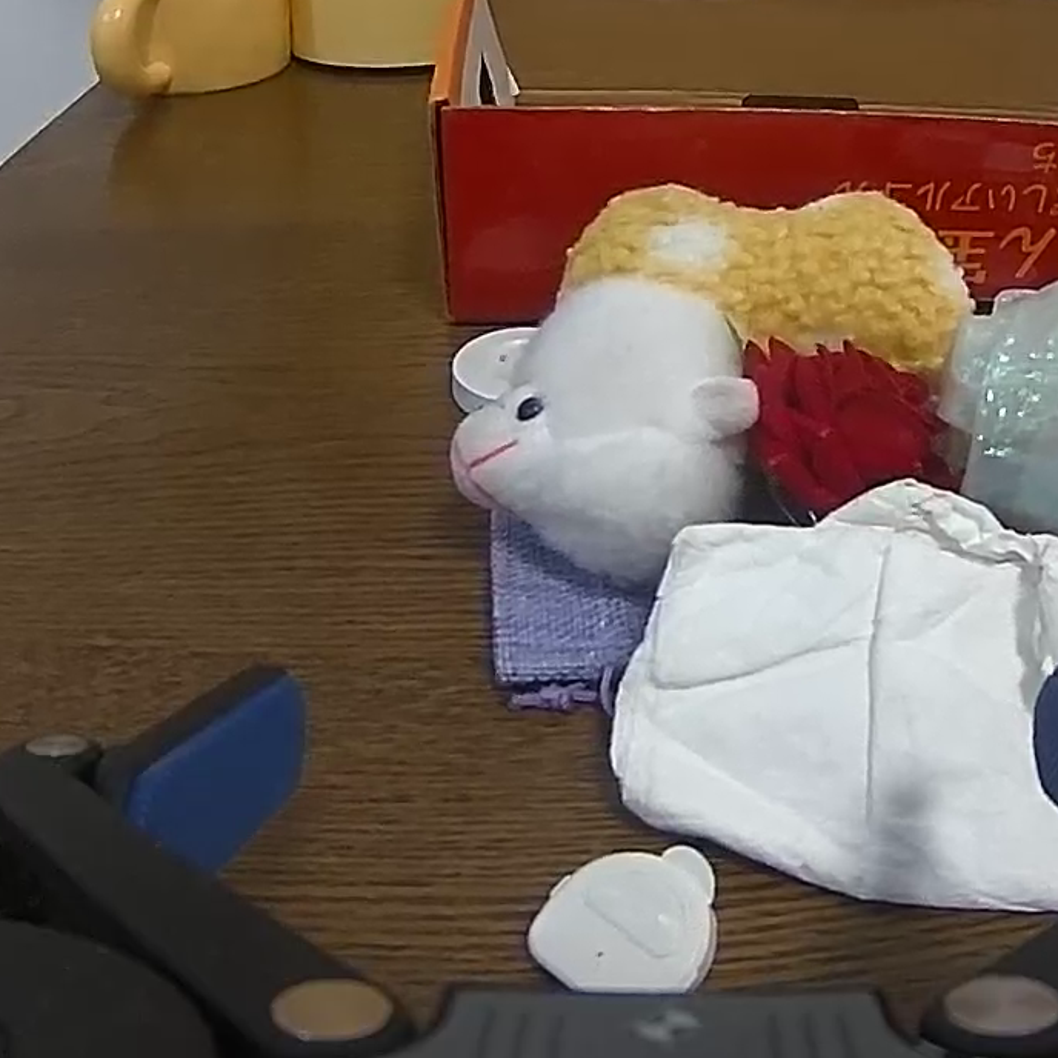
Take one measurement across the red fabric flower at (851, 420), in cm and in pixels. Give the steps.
Physical span ≈ 4.0 cm
Endpoints: (748, 438), (933, 406)
Apparent span = √((933 − 748)² + (438 − 406)²) = 188 px
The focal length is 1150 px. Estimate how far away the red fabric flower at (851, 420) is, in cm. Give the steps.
Depth = focal length × physical span / apparent span = 1150 × 4.0 / 188 = 24.5 cm
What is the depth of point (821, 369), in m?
0.238
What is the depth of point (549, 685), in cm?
22.5
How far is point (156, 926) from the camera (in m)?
0.066
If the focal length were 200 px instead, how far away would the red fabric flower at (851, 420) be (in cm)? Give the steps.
Depth = focal length × physical span / apparent span = 200 × 4.0 / 188 = 4.3 cm
